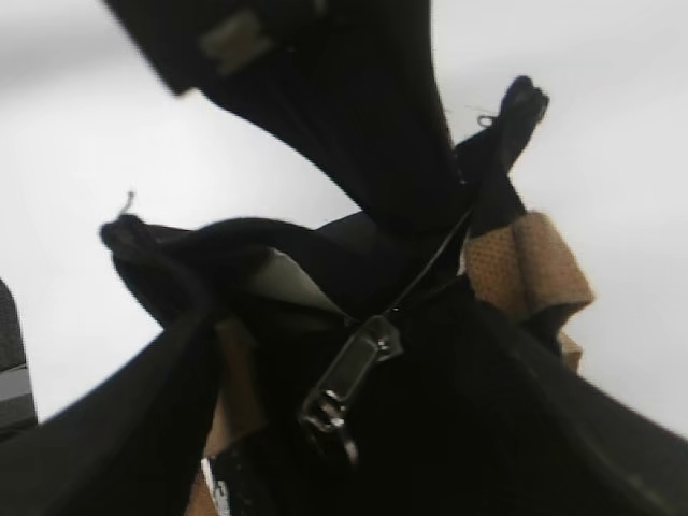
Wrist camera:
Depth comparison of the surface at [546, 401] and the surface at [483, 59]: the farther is the surface at [483, 59].
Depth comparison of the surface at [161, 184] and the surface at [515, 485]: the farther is the surface at [161, 184].
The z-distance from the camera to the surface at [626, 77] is 34 cm.
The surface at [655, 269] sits 31 cm from the camera.
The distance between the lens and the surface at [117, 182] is 34 cm.
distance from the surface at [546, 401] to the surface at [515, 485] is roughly 2 cm
